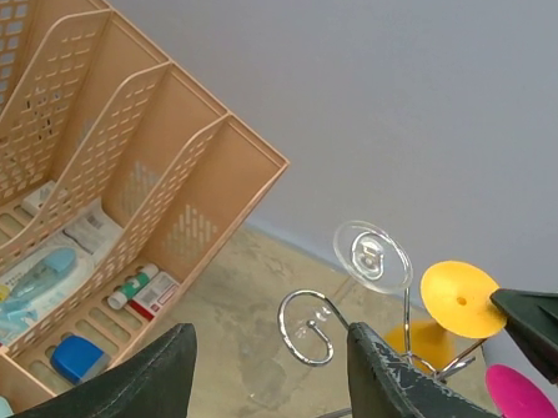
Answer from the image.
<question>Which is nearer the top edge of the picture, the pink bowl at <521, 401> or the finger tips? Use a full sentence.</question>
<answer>The finger tips are closer to the top edge than the pink bowl at <521, 401>.</answer>
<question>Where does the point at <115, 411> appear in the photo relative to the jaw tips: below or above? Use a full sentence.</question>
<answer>In the photo, the point at <115, 411> is below the jaw tips.</answer>
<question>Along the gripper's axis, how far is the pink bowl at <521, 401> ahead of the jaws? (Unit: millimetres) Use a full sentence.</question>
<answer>Measured along the approach axis, the fingertips are short of the pink bowl at <521, 401> by 87 mm.</answer>
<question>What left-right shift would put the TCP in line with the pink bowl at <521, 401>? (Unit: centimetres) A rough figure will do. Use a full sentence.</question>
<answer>In the left-right direction, the pink bowl at <521, 401> is displaced from the claw by 18 cm to the right.</answer>
